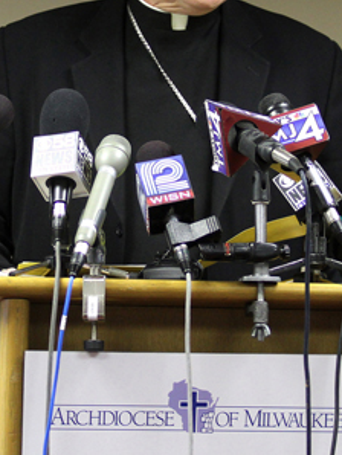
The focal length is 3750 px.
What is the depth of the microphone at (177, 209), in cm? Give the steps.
Opposite edges: (159, 140), (170, 279)
Physical span across the line of sight: about 16.6 cm
Span in the image = sqrt((170 - 159)^2 + (279 - 140)^2) = 139 px
Depth = focal length * physical span / span in the image = 3750 * 16.6 / 139 = 447.8 cm
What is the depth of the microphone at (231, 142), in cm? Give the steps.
Opposite edges: (211, 166), (299, 166)
Physical span across the line of sight: about 10.6 cm
Span in the image = 299 - 211 = 88 px
Depth = focal length * physical span / span in the image = 3750 * 10.6 / 88 = 451.7 cm
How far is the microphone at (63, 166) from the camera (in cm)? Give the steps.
Opposite edges: (62, 88), (62, 244)
Physical span across the line of sight: about 18.5 cm
Span in the image = 244 - 88 = 156 px
Depth = focal length * physical span / span in the image = 3750 * 18.5 / 156 = 444.7 cm
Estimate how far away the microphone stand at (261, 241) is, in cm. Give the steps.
Opposite edges: (269, 167), (252, 332)
Physical span across the line of sight: about 19.7 cm
Span in the image = sqrt((269 - 252)^2 + (332 - 167)^2) = 166 px
Depth = focal length * physical span / span in the image = 3750 * 19.7 / 166 = 445.0 cm
